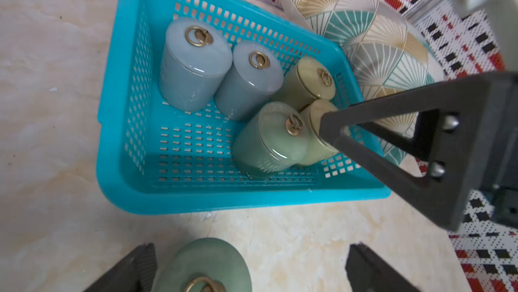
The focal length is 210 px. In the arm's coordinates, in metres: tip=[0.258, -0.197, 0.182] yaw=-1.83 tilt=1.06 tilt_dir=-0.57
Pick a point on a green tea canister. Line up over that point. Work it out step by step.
Green tea canister: pixel (201, 282)
Spot straight below the gripper: (196, 258)
Gap right in the picture ≈ 0.005 m
Gap up in the picture ≈ -0.014 m
Picture right, in the arm's axes = (cos(yaw), sin(yaw)) = (cos(-1.83), sin(-1.83)) = (-0.256, -0.967)
Picture up, in the arm's axes = (-sin(yaw), cos(yaw)) = (0.967, -0.256)
Move = gap right × picture right + gap up × picture up = 0.005 × (-0.256, -0.967) + (-0.014) × (0.967, -0.256) = (-0.015, -0.001) m
New position = tip + move = (0.258, -0.197) + (-0.015, -0.001) = (0.243, -0.198) m
Length of the move = √((-0.015)² + (-0.001)²) = 0.015 m
Lined up before moving (within 0.02 m)? 0.015 < 0.02, so yes
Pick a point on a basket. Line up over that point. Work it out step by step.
Basket: pixel (239, 202)
Spot straight below the gripper: (196, 258)
Gap right in the picture ≈ 0.028 m
Gap up in the picture ≈ 0.038 m
Picture right, in the arm's axes = (cos(yaw), sin(yaw)) = (cos(-1.83), sin(-1.83)) = (-0.256, -0.967)
Picture up, in the arm's axes = (-sin(yaw), cos(yaw)) = (0.967, -0.256)
Move = gap right × picture right + gap up × picture up = 0.028 × (-0.256, -0.967) + 0.038 × (0.967, -0.256) = (0.030, -0.037) m
New position = tip + move = (0.258, -0.197) + (0.030, -0.037) = (0.288, -0.234) m
Length of the move = √(0.030² + (-0.037)²) = 0.048 m
Lined up before moving (within 0.02 m)? 0.048 ≥ 0.02, so no
